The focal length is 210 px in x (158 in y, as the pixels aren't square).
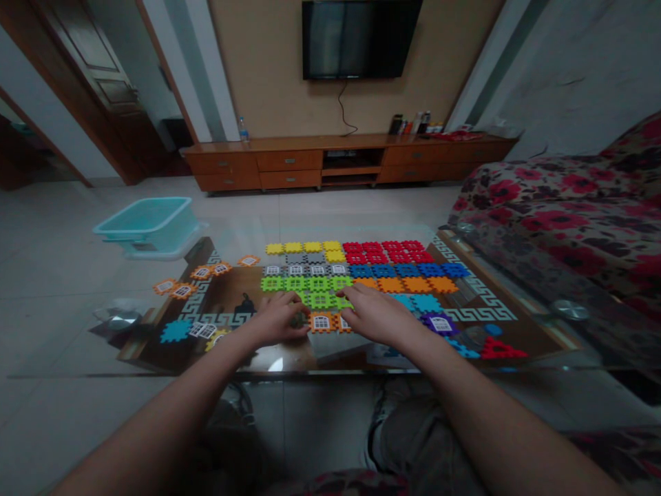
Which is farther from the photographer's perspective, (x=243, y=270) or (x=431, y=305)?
(x=243, y=270)

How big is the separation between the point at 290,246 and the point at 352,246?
0.18 metres

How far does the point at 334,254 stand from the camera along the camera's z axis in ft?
1.98

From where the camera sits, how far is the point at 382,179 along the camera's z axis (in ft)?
6.13

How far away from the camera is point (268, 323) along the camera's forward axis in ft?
1.10

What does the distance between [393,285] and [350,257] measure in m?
0.14

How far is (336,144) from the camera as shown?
6.197 feet

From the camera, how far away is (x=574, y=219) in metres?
0.89

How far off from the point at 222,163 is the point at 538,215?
1885 millimetres

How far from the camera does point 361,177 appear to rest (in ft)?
6.37

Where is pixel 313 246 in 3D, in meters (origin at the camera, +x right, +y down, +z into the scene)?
(-0.052, -0.005, 0.630)

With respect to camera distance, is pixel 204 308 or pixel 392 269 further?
pixel 204 308

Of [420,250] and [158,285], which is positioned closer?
[158,285]

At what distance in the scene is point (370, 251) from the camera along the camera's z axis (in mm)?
632

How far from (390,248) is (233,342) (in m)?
0.51

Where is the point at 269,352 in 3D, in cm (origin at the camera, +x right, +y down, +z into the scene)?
(-20.2, 45.2, 68.1)

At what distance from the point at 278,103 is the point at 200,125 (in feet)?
2.15

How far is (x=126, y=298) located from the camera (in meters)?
0.56

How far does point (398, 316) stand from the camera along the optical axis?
11.44 inches

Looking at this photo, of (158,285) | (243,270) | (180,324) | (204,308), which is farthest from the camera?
(243,270)

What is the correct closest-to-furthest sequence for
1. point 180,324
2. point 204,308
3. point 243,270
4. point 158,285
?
point 180,324, point 158,285, point 204,308, point 243,270

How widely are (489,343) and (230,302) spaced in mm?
768

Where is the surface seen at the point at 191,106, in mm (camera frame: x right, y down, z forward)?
(-1043, -1413, 1463)
